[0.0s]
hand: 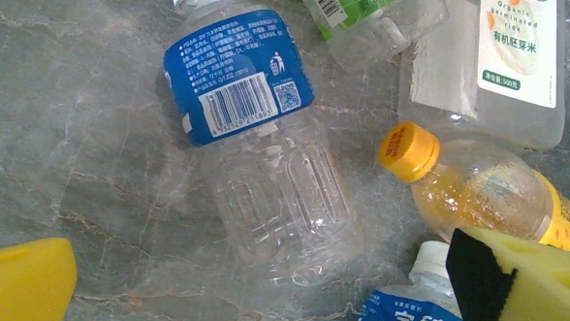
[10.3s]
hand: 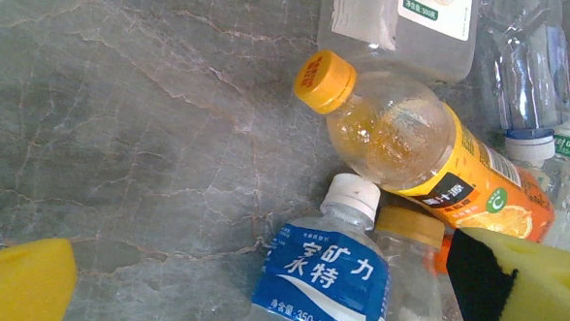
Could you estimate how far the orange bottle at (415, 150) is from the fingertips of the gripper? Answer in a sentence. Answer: From the fingertips, the distance to the orange bottle at (415, 150) comes to 13.5cm.
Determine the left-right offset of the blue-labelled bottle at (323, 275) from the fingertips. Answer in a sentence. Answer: The lateral offset of the blue-labelled bottle at (323, 275) from the gripper fingertips is 3.0cm to the right.
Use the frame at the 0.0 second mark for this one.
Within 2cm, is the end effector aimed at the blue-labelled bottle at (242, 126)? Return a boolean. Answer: True
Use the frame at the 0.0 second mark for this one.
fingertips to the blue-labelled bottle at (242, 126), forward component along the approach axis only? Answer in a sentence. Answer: Counting only the direction the gripper points, the blue-labelled bottle at (242, 126) is ahead of the jaw tips by 6.9cm.
